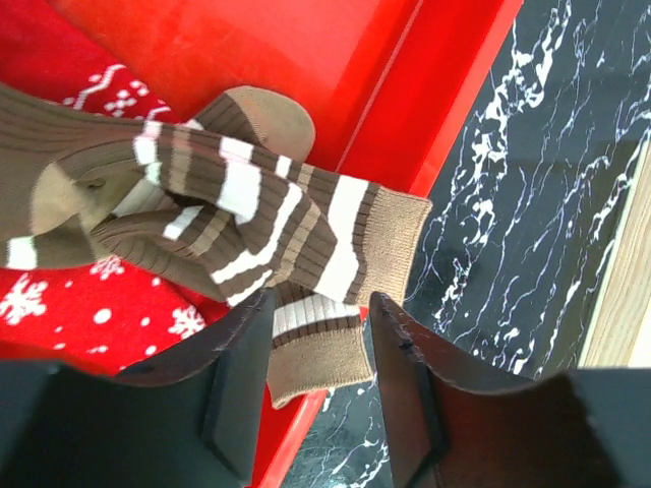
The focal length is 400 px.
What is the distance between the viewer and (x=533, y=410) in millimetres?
38

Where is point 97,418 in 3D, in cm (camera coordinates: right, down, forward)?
(-2.4, 1.8, 4.1)

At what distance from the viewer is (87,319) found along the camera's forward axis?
19.6 cm

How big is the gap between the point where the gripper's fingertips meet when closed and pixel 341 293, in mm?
57

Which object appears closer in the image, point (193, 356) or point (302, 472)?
point (193, 356)

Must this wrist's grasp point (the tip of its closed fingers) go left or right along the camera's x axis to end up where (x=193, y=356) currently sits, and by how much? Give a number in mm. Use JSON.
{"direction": "left", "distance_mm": 26}

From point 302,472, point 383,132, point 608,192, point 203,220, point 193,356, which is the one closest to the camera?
point 193,356

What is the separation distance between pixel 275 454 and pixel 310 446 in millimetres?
122

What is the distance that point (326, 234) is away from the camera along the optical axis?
0.199 meters

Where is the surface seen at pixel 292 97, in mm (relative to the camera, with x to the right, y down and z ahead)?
(-22, -95, 249)

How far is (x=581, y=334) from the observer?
487 mm

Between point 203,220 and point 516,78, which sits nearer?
point 203,220

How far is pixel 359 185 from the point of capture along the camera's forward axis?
211 millimetres

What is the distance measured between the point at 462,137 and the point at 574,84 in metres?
0.149

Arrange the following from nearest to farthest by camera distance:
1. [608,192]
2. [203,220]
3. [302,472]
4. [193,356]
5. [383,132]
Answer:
[193,356] < [203,220] < [383,132] < [302,472] < [608,192]

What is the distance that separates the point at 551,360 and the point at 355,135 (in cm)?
38.2

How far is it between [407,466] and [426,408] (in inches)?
0.95

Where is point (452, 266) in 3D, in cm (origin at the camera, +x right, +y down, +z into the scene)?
(11.2, 1.7, 35.5)

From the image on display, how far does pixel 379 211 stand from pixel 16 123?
165mm

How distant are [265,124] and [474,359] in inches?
7.49

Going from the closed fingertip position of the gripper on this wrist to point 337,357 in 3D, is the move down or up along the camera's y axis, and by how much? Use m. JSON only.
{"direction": "down", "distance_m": 0.038}

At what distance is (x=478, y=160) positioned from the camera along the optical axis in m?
0.340

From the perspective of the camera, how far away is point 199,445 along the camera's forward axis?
0.066 meters

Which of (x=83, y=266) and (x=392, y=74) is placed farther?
(x=392, y=74)

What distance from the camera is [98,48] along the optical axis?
7.45 inches

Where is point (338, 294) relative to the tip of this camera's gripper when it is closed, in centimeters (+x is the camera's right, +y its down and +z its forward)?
(0.8, 0.5, 5.6)

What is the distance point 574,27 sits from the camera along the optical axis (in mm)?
358
